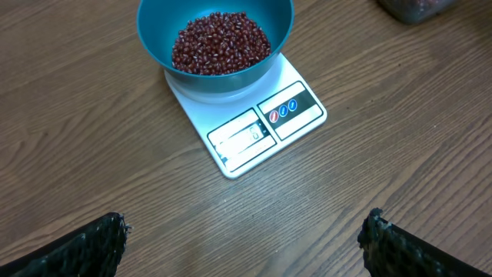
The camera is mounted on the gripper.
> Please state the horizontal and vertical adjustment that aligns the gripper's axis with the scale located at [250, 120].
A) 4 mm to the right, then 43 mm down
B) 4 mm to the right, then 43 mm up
A)
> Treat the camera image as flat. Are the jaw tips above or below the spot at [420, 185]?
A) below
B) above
A)
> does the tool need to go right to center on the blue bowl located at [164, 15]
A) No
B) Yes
A)
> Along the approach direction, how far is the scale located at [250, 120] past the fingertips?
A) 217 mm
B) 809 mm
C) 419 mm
A)
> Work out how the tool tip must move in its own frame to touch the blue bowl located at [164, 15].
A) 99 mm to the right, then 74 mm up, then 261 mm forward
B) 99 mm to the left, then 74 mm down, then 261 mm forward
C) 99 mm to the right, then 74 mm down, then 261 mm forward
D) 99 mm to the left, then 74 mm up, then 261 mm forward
D)
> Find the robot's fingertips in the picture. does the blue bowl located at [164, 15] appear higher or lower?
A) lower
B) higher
B)
